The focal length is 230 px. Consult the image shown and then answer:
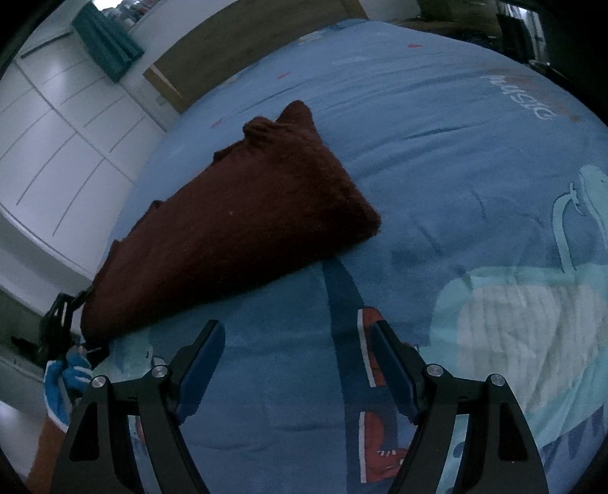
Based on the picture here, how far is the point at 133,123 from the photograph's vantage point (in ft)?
4.180

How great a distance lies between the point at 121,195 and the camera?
1.147 metres

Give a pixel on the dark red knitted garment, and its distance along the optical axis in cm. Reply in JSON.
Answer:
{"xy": [236, 227], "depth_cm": 18.3}

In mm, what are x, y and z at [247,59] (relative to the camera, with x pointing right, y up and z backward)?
(-352, 1347, -1133)

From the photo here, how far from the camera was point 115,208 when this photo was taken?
1092mm

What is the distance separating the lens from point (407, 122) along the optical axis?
0.674 ft

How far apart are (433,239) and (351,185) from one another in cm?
6.7

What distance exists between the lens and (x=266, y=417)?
13.7 cm

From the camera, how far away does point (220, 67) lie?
45.74 inches

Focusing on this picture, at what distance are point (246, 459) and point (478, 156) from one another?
30.9cm

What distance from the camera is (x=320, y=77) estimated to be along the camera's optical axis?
39.4 cm

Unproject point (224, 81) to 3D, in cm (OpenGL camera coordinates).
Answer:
(-51.9, 122.4, -122.6)

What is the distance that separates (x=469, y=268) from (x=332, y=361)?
10.3 centimetres

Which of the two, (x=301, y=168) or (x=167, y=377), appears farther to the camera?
(x=301, y=168)

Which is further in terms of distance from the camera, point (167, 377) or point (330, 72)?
point (330, 72)

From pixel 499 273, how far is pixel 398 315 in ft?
0.239

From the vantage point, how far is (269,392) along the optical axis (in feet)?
0.478

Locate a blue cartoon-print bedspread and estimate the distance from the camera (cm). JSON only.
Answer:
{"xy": [436, 160], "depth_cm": 16.6}

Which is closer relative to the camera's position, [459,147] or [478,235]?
[478,235]
